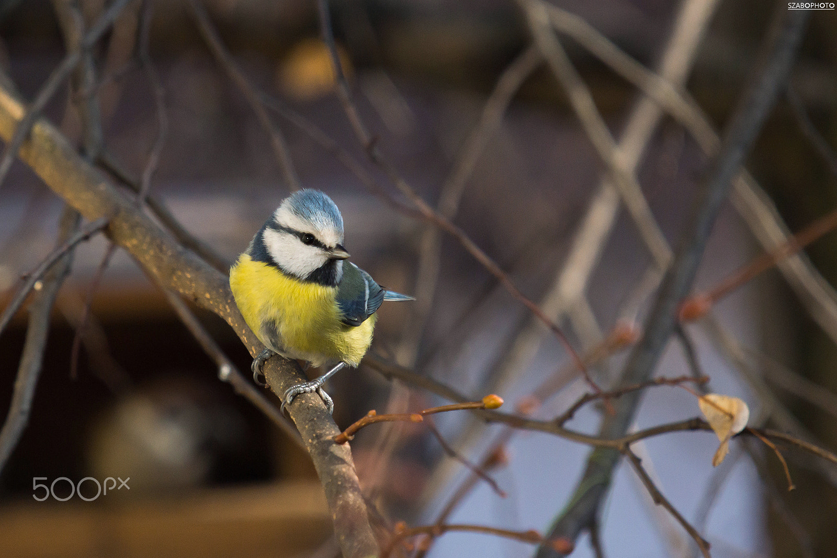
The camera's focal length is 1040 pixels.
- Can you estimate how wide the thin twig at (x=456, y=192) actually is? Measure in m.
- around 0.012 metres
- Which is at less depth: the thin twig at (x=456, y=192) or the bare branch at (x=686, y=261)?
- the bare branch
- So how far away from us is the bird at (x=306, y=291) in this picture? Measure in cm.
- around 43.4 centimetres
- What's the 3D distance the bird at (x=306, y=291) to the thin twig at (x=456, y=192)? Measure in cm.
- around 14.7 centimetres
